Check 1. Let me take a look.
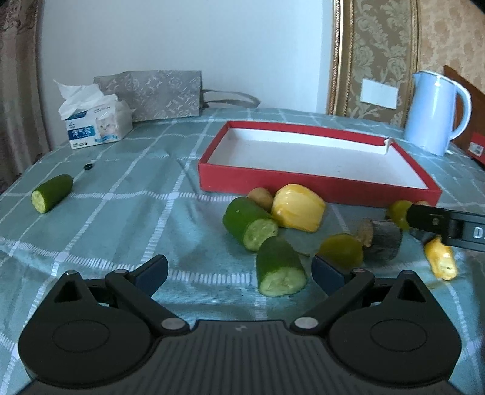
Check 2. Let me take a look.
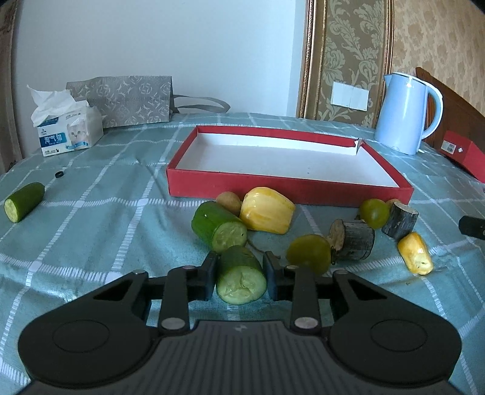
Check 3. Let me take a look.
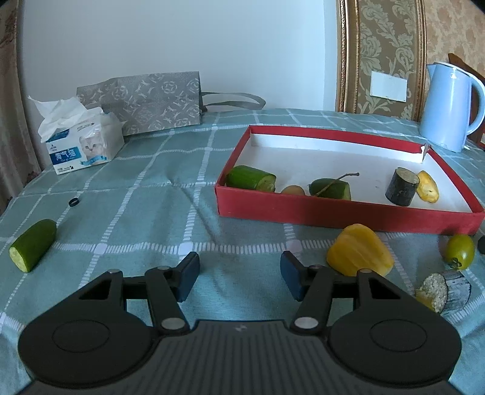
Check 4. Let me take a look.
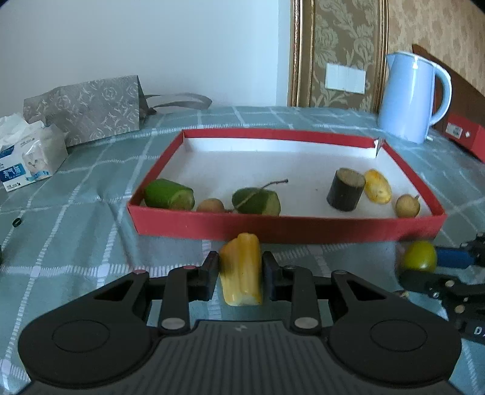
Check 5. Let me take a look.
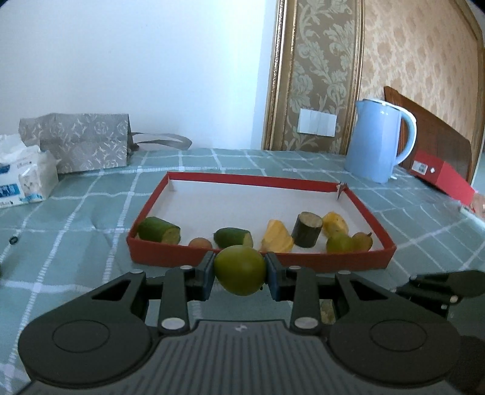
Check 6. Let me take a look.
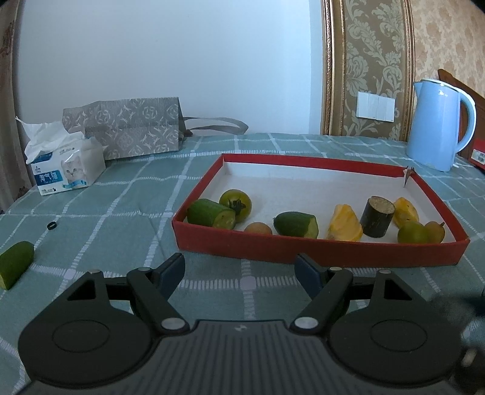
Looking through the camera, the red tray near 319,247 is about 17.9 cm away.
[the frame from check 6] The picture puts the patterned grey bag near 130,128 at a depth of 43.0 cm.
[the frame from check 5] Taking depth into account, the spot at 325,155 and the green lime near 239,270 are 69.3 cm apart.
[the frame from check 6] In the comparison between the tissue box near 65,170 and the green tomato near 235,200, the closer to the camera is the green tomato.
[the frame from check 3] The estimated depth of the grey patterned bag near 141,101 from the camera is 41.4 cm.
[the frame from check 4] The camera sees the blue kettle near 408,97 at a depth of 40.7 cm.
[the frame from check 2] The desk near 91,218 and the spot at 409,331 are 26.4 cm apart.
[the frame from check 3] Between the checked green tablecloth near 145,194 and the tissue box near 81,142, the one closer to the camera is the checked green tablecloth.
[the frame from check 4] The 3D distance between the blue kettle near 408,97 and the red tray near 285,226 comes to 53.3 cm.
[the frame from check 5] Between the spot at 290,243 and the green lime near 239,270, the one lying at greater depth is the spot at 290,243.
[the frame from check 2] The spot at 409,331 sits 4.5 cm from the camera.
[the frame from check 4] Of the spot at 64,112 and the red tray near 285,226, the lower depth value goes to the red tray near 285,226.
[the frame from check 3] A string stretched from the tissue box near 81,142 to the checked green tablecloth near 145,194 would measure 19.0 cm.
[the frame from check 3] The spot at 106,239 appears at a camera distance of 19.5 cm.
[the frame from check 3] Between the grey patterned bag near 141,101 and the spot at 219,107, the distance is 23.9 cm.
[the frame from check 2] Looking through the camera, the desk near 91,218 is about 20.4 cm away.
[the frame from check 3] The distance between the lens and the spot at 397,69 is 55.7 cm.
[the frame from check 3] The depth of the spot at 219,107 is 59.3 cm.
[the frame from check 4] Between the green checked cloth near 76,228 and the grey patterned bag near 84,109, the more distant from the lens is the grey patterned bag.
